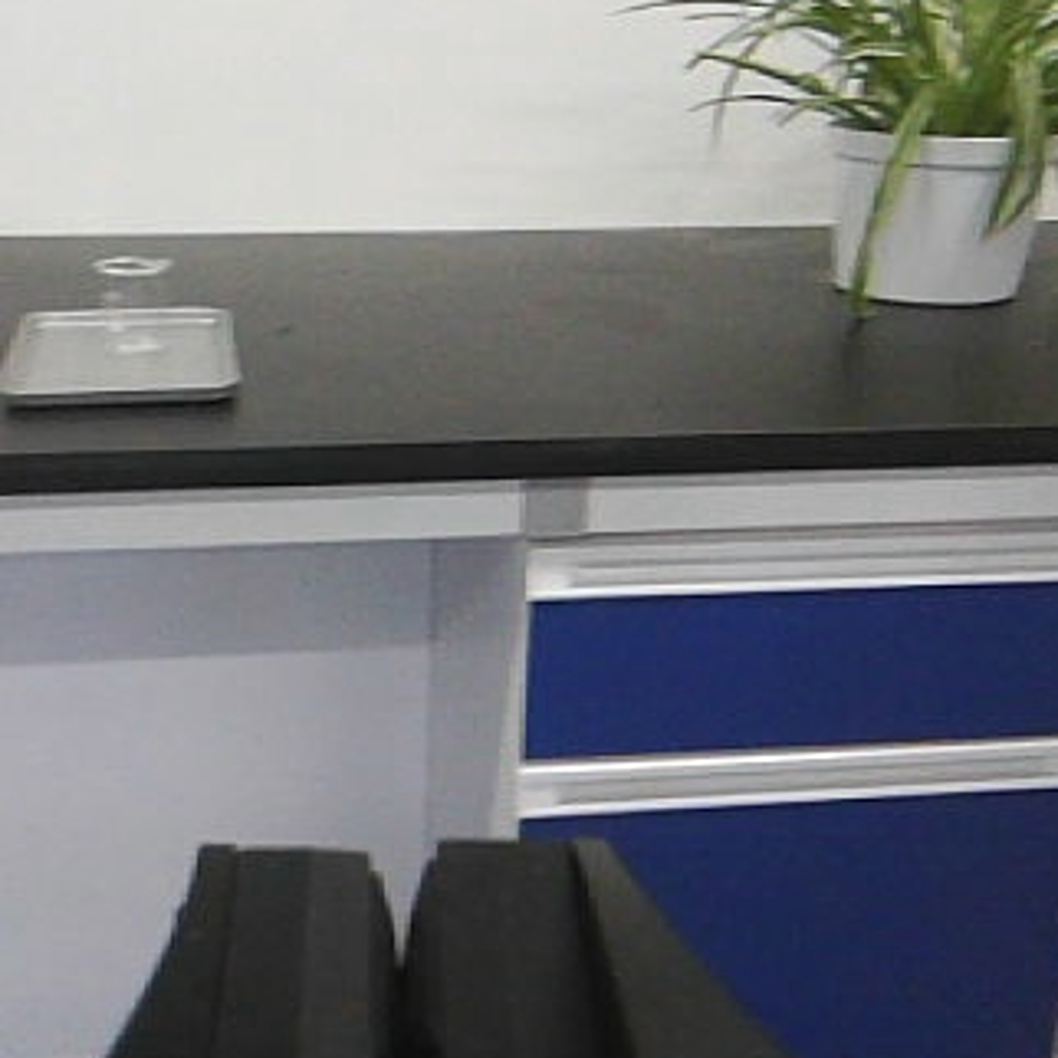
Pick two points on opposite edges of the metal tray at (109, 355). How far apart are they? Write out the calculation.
Actual size ≈ 15.1 cm
Edge pixels: (4, 359), (233, 352)
Apparent size = √((233 − 4)² + (359 − 352)²) = 229 px
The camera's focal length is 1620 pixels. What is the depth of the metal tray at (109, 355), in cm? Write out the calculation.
Distance from the camera = focal length × actual size ÷ apparent size = 1620 × 15.1 ÷ 229 = 106.8 cm
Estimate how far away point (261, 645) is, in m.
1.375
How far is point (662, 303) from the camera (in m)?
1.309
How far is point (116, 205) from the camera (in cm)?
159.1
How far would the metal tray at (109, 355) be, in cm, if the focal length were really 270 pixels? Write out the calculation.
Distance from the camera = focal length × actual size ÷ apparent size = 270 × 15.1 ÷ 229 = 17.8 cm
